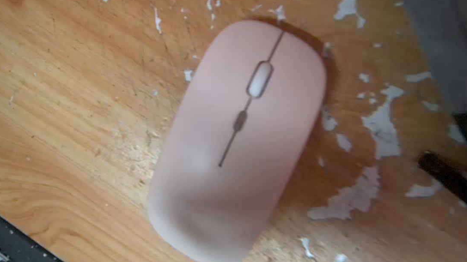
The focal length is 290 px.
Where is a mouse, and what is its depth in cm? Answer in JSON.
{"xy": [254, 96], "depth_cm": 12.1}
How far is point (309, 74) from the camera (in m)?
0.122
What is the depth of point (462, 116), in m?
0.108
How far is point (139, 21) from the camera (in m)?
0.151
